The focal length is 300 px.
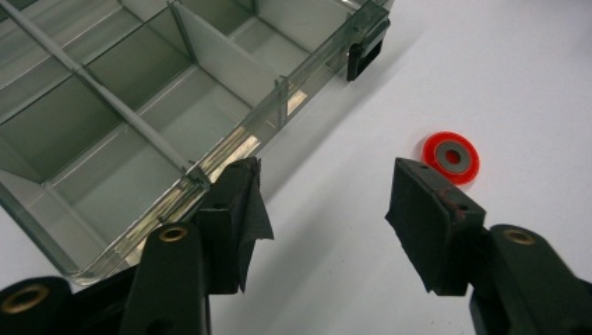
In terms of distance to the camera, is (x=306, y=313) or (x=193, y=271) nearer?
(x=193, y=271)

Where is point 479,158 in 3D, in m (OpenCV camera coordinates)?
(0.098, -0.005, 0.160)

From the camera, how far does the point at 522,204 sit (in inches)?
6.02

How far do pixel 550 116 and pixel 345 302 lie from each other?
0.516 ft

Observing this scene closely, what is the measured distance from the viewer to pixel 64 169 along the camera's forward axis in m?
0.14

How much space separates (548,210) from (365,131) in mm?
100

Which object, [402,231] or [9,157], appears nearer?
[402,231]

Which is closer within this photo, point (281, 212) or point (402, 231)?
point (402, 231)

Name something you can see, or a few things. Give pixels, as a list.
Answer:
- ring (450, 155)

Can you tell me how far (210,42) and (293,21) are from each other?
0.05m

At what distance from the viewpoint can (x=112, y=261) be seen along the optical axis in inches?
3.72

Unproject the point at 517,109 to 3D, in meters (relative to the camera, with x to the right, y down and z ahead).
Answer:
(0.127, -0.033, 0.172)

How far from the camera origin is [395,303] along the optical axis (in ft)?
0.44

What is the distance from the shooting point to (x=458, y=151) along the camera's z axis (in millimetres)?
151

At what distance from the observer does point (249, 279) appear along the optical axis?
0.13m

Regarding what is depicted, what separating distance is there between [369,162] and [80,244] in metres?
0.14

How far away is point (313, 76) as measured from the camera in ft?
0.47

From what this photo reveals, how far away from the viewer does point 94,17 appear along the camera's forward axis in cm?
17.6
